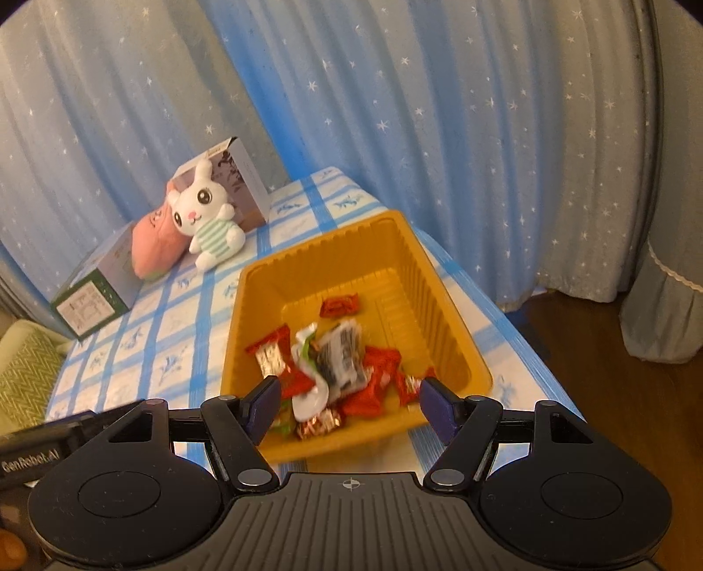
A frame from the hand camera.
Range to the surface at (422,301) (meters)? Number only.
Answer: 0.314
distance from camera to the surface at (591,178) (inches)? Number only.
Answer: 30.7
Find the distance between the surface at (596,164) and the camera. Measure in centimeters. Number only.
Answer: 73.9
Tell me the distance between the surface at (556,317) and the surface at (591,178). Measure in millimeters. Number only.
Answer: 559
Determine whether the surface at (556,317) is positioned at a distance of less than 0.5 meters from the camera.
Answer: no
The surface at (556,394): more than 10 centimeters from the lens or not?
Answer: yes
